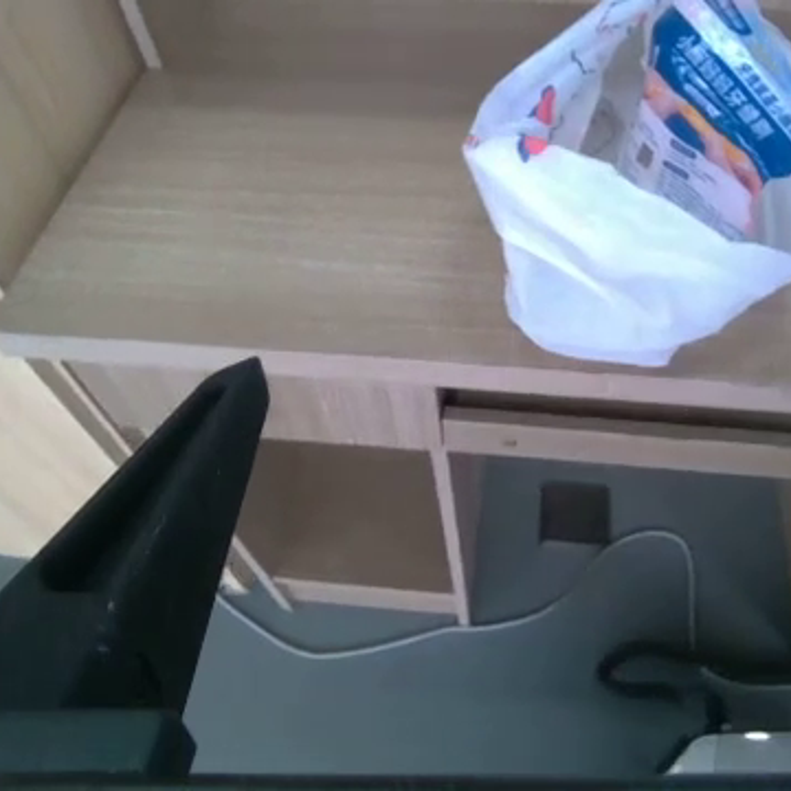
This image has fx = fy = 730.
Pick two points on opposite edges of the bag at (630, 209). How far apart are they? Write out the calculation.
Real size ≈ 23.2 cm
Opposite edges: (520, 67), (722, 327)
Size in the image = √((722 − 520)² + (327 − 67)²) = 329 px
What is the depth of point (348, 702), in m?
1.054
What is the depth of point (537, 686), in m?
1.055
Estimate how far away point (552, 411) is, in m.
0.592
